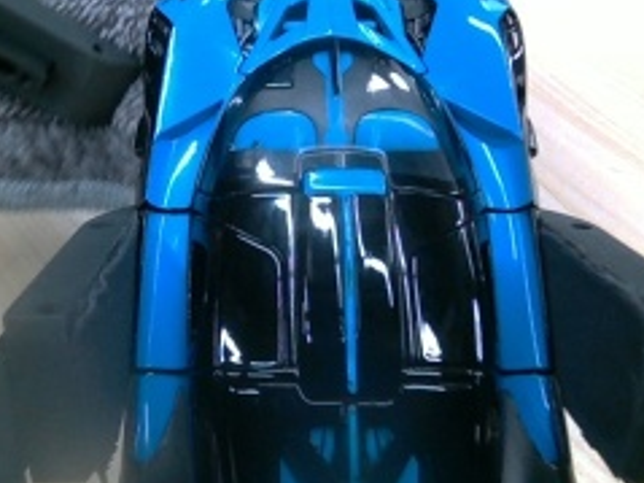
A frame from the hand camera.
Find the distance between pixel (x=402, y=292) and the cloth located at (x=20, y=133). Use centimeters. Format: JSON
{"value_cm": 10.5}
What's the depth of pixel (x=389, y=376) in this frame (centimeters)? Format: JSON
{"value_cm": 7.9}
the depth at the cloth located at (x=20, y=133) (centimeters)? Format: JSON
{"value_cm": 13.5}
